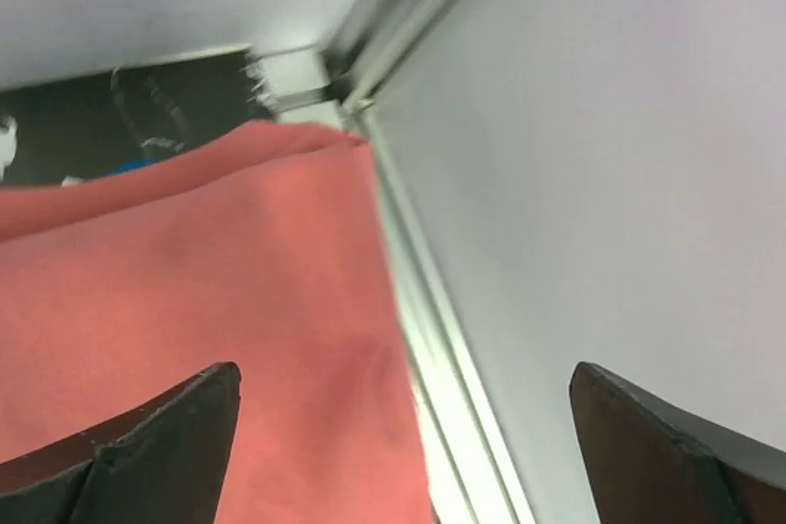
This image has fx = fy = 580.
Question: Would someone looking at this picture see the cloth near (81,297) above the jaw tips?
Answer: Yes

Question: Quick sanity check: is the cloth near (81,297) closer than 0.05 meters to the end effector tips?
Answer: No

